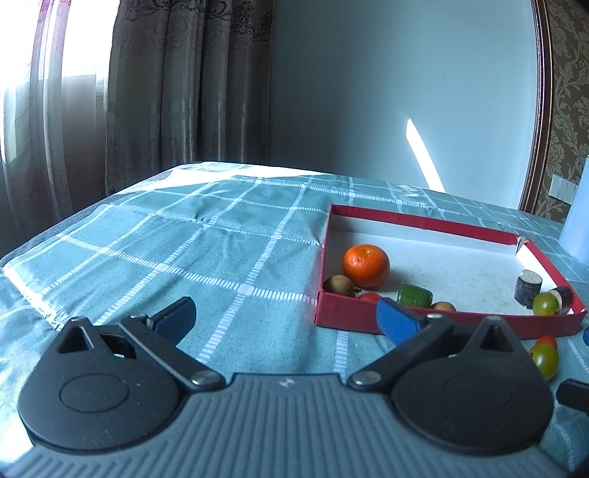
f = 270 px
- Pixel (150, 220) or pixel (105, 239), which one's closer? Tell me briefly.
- Pixel (105, 239), I think.
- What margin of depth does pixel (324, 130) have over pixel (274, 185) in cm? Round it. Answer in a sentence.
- I'd say 67 cm.
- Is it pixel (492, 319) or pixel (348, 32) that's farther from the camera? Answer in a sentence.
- The more distant is pixel (348, 32).
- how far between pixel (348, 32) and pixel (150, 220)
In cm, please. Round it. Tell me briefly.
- About 116 cm.
